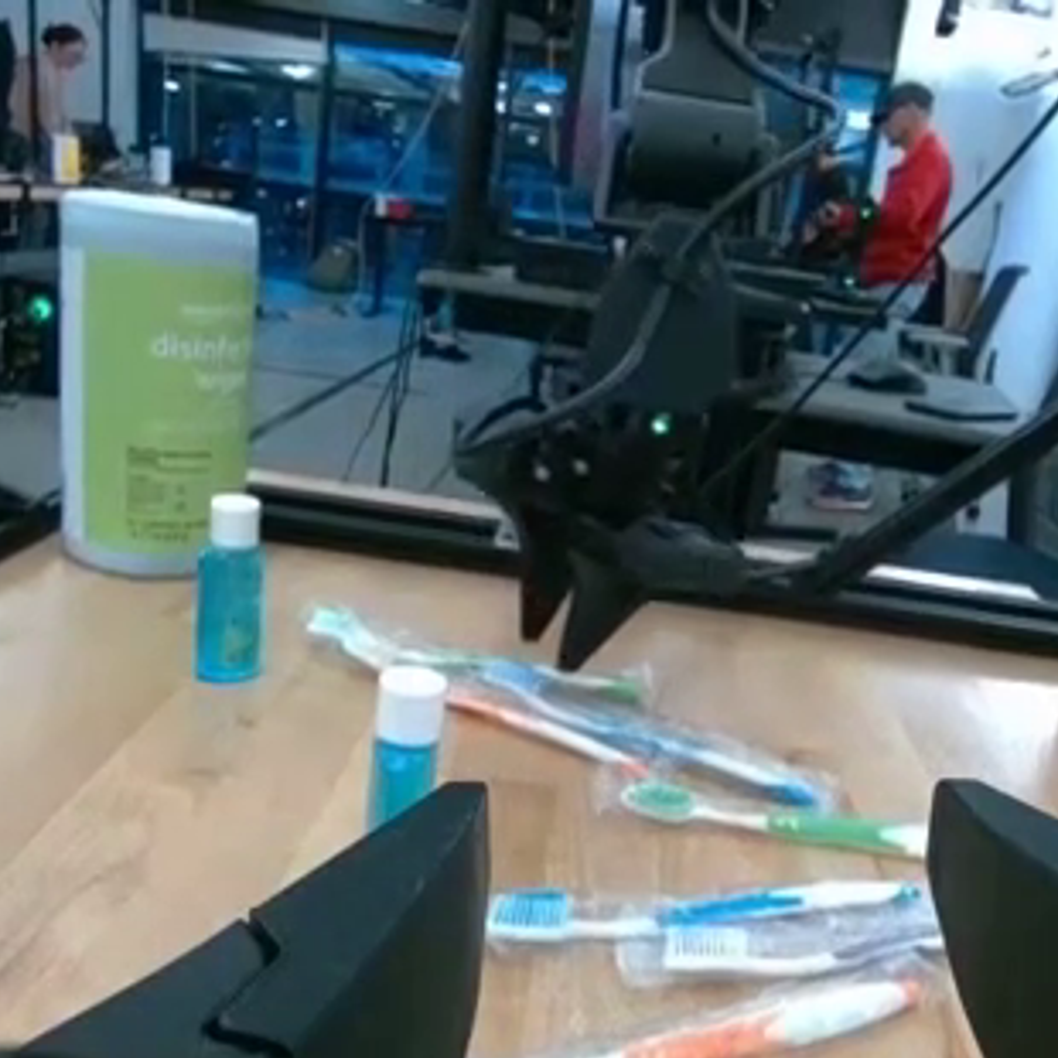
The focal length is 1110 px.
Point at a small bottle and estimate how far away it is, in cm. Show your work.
Pixel: (233, 612)
Endpoints: (230, 496), (230, 680)
Apparent span = 680 - 496 = 184 px
Actual span ~ 9.2 cm
Depth = focal length * actual span / apparent span = 1110 * 9.2 / 184 = 55.5 cm
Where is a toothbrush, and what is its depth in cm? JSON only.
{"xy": [824, 1011], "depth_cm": 36.9}
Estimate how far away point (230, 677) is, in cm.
54.8
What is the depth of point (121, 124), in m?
4.817
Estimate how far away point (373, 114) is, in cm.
476.2
